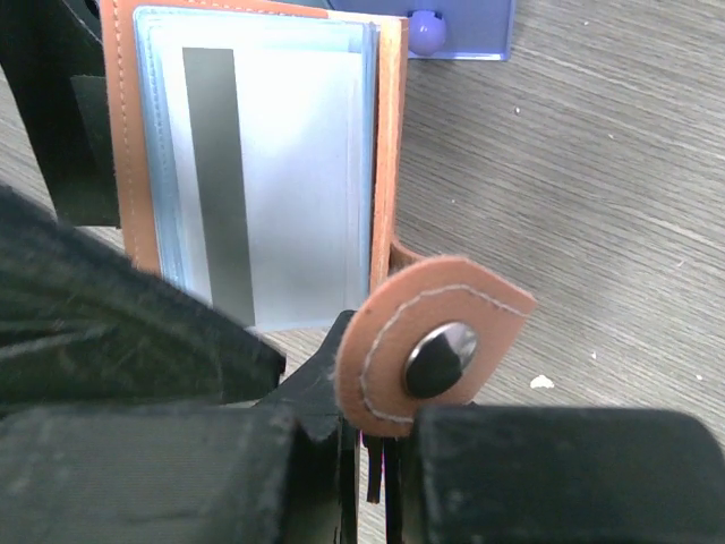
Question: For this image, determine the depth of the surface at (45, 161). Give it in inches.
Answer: Approximately 5.9 inches.

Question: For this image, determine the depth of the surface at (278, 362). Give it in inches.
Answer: Approximately 4.0 inches.

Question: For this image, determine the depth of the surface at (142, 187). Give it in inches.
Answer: Approximately 5.1 inches.

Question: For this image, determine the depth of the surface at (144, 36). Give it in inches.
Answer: Approximately 4.6 inches.

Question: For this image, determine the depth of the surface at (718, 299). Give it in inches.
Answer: Approximately 8.2 inches.

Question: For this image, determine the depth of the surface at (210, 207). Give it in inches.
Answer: Approximately 5.4 inches.

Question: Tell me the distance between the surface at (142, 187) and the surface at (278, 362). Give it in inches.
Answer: My estimate is 2.5 inches.

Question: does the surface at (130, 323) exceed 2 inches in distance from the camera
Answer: yes

